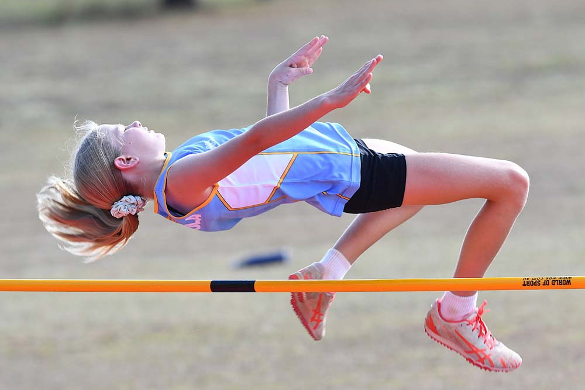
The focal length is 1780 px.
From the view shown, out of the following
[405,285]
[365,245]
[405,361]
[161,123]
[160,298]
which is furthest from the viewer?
[161,123]

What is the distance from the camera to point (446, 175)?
25.9 feet

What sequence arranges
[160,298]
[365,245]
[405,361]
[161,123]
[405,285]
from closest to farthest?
[405,285] < [365,245] < [405,361] < [160,298] < [161,123]

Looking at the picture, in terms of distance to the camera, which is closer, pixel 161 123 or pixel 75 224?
pixel 75 224

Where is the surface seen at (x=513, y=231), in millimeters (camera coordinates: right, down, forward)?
(3698, 616, 29687)

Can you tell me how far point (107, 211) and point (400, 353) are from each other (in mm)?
13057

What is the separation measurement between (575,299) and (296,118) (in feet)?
56.8

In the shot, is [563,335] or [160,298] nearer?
[563,335]

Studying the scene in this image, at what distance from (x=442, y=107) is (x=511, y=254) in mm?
15040

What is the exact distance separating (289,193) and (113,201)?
823 millimetres

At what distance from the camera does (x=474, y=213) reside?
31.1 metres

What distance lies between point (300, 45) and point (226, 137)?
41.8m

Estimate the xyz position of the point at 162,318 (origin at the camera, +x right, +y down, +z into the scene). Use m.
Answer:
(-1.75, 1.66, 23.89)

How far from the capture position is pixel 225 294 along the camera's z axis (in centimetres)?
2616

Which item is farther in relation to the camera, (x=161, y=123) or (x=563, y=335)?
(x=161, y=123)

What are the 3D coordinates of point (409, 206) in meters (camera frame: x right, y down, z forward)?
(0.59, 0.06, 9.01)

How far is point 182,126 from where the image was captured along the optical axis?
40.0 m

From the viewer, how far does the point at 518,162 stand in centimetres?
3428

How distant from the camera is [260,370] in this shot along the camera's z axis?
822 inches

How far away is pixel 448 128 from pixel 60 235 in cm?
3001

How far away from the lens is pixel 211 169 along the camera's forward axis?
23.8 ft

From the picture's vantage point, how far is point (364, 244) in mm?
9172

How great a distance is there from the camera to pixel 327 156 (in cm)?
795
